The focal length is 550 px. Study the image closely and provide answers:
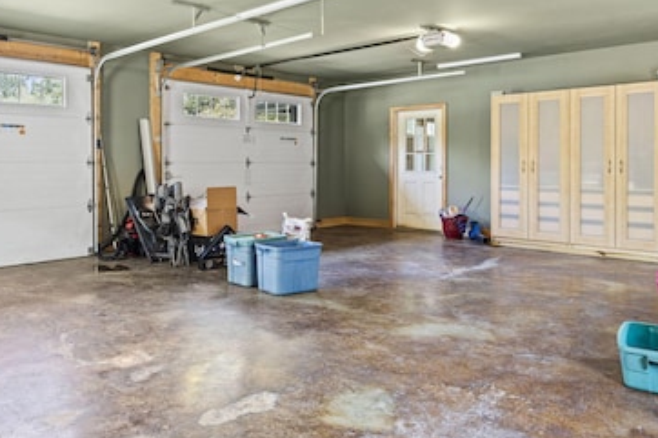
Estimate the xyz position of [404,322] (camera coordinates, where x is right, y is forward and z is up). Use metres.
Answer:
(0.54, 4.36, -0.76)

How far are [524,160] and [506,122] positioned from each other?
0.63 meters

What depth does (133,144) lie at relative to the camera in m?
7.28

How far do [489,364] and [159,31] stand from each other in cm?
521

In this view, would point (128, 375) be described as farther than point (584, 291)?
No

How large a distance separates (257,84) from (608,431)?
23.9 ft

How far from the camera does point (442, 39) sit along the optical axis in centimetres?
639

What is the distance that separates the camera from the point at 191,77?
7.79m

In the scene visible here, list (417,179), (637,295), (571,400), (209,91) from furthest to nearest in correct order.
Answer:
(417,179), (209,91), (637,295), (571,400)

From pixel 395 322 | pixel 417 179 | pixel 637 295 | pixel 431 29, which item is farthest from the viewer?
pixel 417 179

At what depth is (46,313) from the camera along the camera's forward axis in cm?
428

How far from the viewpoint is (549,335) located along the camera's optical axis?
416 centimetres

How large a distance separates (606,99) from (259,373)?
6.23m

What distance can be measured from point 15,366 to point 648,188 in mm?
7110

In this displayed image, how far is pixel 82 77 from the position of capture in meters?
6.57

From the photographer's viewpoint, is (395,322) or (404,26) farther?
(404,26)

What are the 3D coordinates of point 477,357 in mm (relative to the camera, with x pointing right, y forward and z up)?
(893, 3650, -837)

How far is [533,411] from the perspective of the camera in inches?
115

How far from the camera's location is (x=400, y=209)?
10.3m

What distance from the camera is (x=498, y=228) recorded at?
8561 mm

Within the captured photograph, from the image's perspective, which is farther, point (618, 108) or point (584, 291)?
point (618, 108)

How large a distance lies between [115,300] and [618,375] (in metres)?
3.73

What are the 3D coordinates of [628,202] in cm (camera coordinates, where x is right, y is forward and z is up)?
(368, 739, 25)
